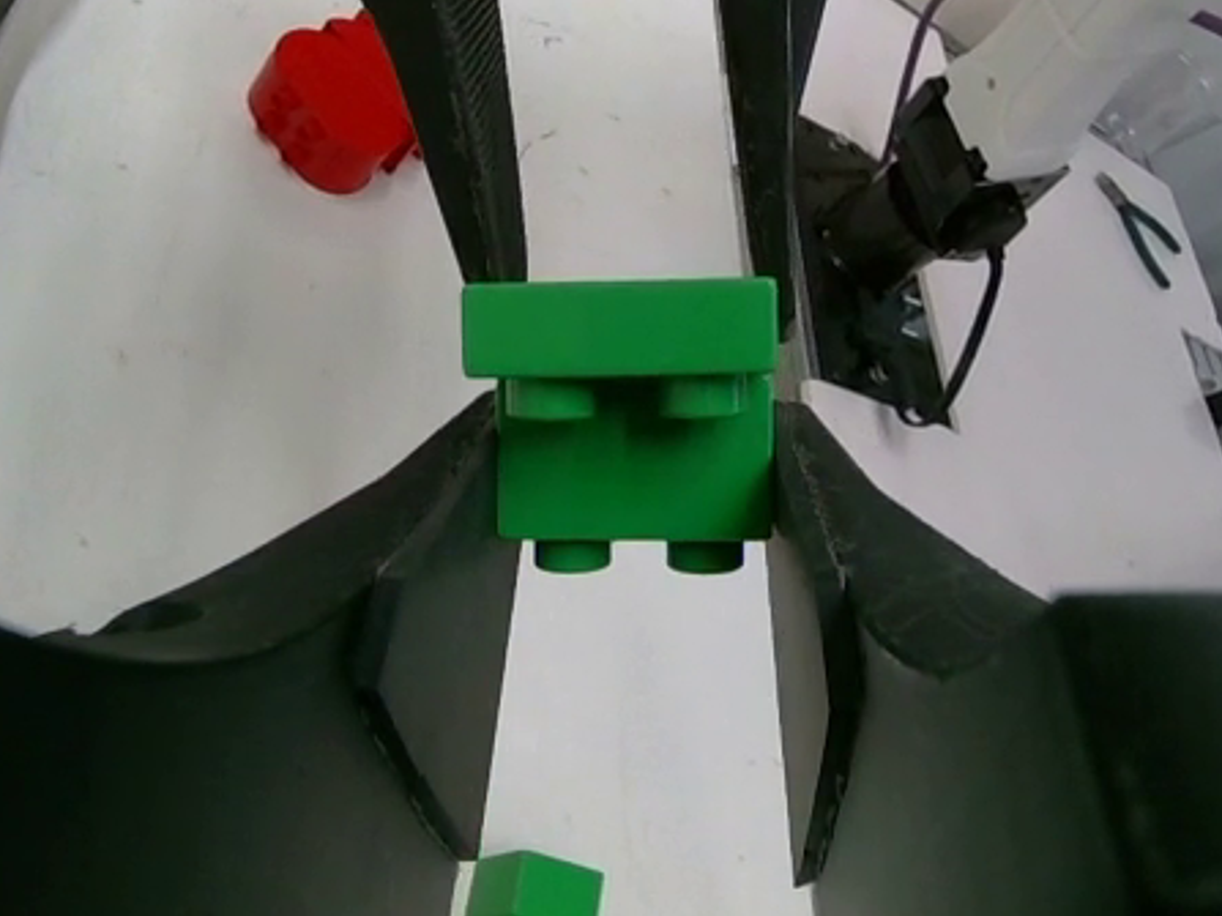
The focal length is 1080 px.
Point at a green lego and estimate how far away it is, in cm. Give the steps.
Location: (638, 395)
Edges: (498, 426), (772, 426)
Apparent span = 772 - 498 = 274 px
Actual span: about 3.1 cm
Depth = focal length * actual span / apparent span = 1080 * 3.1 / 274 = 12.2 cm
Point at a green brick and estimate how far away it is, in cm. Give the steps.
Location: (518, 887)
Edges: (474, 885), (599, 900)
Apparent span = sqrt((599 - 474)^2 + (900 - 885)^2) = 126 px
Actual span: about 4.1 cm
Depth = focal length * actual span / apparent span = 1080 * 4.1 / 126 = 35.1 cm
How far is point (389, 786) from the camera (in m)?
0.084
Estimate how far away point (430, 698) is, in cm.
9.6
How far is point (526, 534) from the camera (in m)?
0.123
